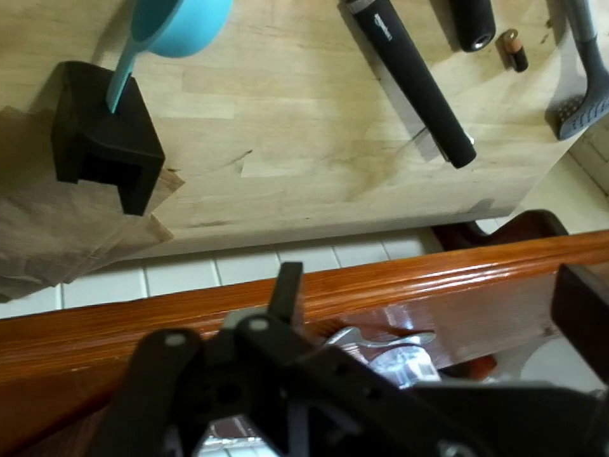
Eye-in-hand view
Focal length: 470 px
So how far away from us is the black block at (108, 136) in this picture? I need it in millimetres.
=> 253 millimetres
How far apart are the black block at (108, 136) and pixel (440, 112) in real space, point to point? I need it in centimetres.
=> 27.8 centimetres
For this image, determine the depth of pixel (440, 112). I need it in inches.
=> 16.0 inches
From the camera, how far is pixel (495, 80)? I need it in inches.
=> 17.2 inches
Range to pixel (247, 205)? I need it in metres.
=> 0.470 metres
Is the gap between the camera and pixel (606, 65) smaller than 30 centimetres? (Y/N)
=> N
